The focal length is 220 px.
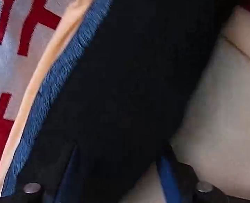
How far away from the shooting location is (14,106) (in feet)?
0.99

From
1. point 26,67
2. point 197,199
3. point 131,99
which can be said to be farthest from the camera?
point 26,67

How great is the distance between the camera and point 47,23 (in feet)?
0.81

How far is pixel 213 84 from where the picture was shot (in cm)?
11.2

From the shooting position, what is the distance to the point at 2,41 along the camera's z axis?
0.23 meters

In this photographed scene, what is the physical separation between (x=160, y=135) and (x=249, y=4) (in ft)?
0.29

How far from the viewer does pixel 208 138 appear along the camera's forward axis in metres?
0.11

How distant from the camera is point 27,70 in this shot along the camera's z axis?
27.6 cm

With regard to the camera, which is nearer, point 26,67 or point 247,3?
point 247,3

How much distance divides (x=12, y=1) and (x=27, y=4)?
0.02 metres

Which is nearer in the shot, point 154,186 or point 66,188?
point 66,188

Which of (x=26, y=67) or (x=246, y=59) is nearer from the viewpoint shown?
(x=246, y=59)

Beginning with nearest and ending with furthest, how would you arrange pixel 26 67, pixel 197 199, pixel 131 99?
1. pixel 197 199
2. pixel 131 99
3. pixel 26 67

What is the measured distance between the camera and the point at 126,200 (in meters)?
0.14

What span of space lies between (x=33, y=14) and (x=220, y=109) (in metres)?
0.23

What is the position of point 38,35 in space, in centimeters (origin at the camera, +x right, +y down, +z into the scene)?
(-11.1, -8.3, 25.0)

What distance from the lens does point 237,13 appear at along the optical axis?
0.10m

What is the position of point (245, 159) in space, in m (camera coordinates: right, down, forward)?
(0.059, 0.029, 0.092)

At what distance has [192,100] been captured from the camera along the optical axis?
118 mm

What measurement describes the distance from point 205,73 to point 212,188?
6.6cm

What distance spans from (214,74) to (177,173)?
5.9cm

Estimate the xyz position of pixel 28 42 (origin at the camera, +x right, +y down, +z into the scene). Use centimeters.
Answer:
(-12.5, -7.4, 25.0)
